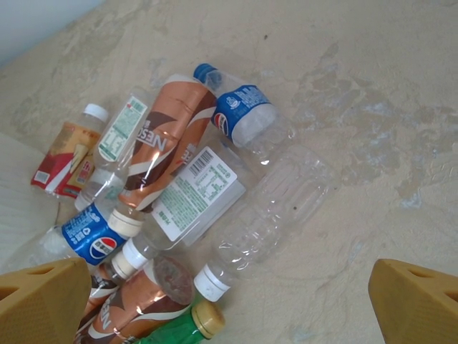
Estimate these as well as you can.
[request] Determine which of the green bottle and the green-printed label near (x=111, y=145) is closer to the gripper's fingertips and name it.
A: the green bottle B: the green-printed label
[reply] A
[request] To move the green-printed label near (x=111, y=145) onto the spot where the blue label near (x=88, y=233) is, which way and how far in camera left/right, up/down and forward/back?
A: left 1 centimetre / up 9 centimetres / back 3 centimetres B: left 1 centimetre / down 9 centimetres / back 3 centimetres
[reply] B
